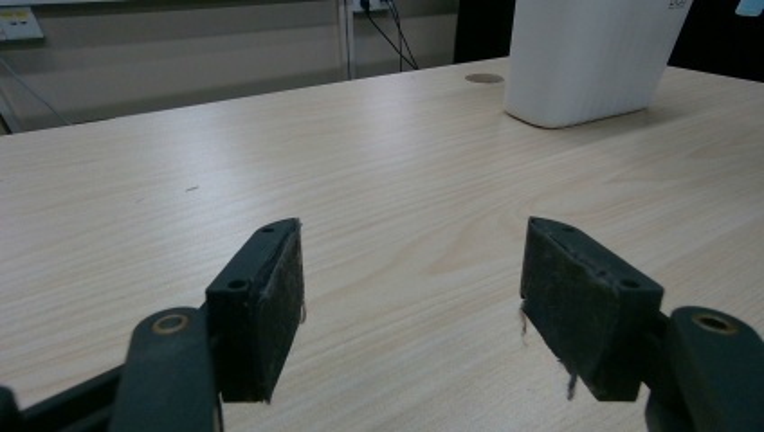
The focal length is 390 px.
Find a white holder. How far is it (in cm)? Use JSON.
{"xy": [588, 60], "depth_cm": 30.9}
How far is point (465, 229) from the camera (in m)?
0.22
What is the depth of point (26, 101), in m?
1.21
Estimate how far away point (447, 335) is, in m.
0.16
